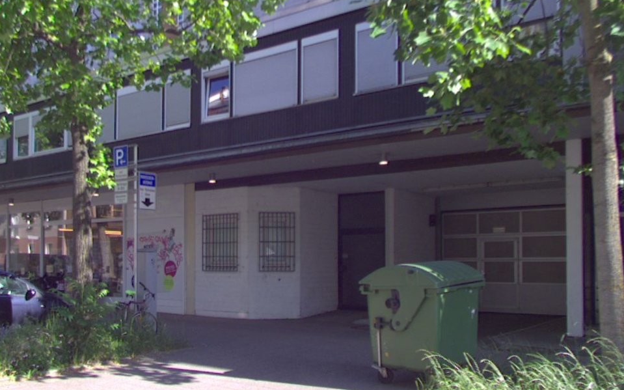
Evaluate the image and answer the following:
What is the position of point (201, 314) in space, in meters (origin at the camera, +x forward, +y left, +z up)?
(16.92, 2.93, -3.07)

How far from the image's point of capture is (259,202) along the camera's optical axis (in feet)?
53.9

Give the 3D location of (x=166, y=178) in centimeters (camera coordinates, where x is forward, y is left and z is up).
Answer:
(1605, 364, 41)

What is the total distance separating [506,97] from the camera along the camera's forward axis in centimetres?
942

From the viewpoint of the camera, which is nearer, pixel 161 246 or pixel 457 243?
pixel 161 246

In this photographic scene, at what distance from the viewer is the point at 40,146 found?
2321cm

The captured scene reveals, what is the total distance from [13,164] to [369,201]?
12.9 meters

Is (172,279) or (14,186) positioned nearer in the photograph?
(172,279)

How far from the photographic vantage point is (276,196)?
1653cm

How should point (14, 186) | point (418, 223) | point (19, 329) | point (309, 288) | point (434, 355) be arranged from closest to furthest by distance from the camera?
1. point (434, 355)
2. point (19, 329)
3. point (309, 288)
4. point (418, 223)
5. point (14, 186)

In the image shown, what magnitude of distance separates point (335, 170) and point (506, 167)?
3489 millimetres

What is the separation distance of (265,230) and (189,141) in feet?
11.0

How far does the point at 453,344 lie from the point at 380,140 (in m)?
5.12

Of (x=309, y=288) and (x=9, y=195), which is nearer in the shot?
(x=309, y=288)

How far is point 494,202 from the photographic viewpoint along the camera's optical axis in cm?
1853

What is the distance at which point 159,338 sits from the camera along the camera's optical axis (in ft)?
35.3

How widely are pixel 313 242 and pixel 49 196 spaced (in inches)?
333

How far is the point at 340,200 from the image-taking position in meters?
18.2

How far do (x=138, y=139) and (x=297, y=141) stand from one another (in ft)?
18.4

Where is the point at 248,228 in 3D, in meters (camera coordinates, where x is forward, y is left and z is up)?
(16.31, 1.60, -0.82)

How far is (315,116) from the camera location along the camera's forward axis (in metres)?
15.5

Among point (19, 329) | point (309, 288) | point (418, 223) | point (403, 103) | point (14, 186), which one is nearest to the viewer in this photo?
point (19, 329)

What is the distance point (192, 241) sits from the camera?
56.6 ft
